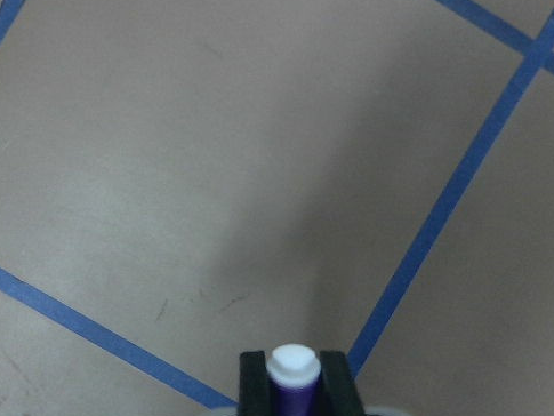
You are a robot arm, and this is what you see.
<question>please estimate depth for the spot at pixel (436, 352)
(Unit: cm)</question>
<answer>28.6</answer>
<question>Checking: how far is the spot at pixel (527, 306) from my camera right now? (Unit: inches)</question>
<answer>11.4</answer>
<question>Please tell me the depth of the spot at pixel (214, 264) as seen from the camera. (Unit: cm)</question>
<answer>27.2</answer>
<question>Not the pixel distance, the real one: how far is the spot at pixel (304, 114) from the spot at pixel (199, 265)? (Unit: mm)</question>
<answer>94</answer>
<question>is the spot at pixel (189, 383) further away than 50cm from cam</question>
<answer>nope</answer>
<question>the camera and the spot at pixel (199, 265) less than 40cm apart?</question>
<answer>yep</answer>
